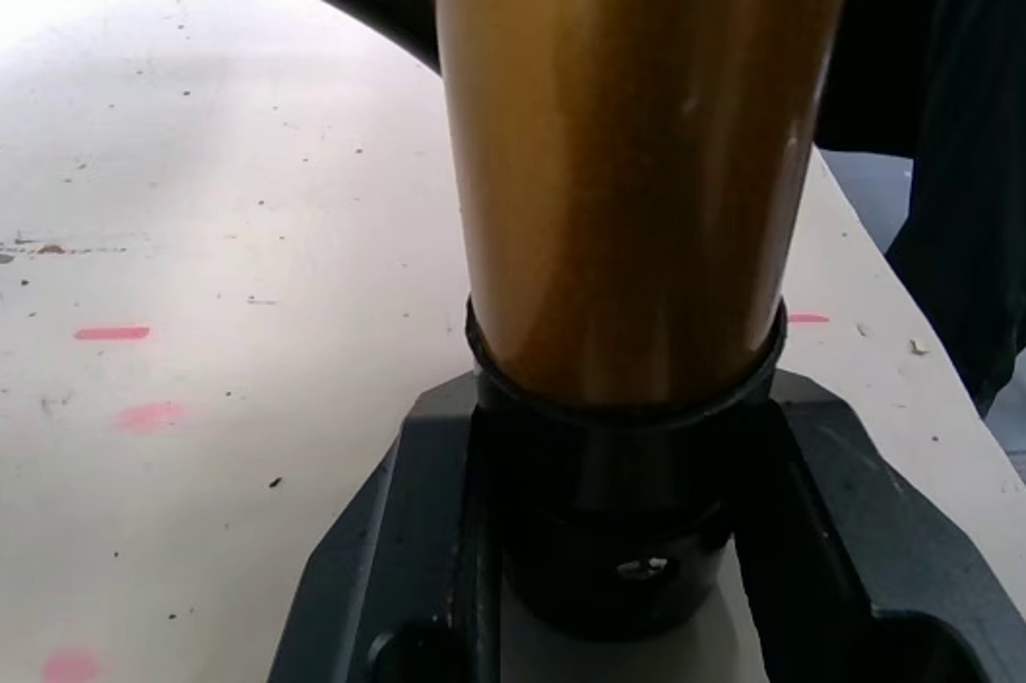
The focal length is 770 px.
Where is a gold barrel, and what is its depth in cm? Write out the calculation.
Position in the image: (613, 249)
Opposite edges: (450, 125), (811, 125)
Span in the image = 811 - 450 = 361 px
True span ~ 2.7 cm
Distance = focal length * true span / span in the image = 770 * 2.7 / 361 = 5.8 cm
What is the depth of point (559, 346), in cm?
6.3
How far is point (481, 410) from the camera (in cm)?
7.7
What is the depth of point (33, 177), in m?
0.14
